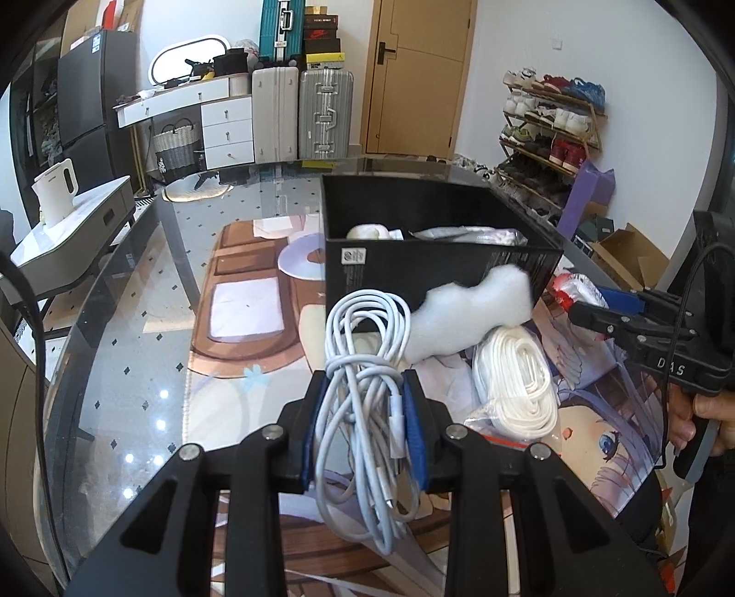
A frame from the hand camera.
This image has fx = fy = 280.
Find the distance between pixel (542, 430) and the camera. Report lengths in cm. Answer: About 13.3 cm from the camera.
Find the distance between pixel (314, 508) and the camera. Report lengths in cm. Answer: 11.0 cm, roughly.
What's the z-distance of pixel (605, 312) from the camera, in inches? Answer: I'd say 5.8 in.
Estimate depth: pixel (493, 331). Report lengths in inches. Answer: Somewhere near 6.9 in.
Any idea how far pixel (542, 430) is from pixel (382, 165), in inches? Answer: 22.2 in
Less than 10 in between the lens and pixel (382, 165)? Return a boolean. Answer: False
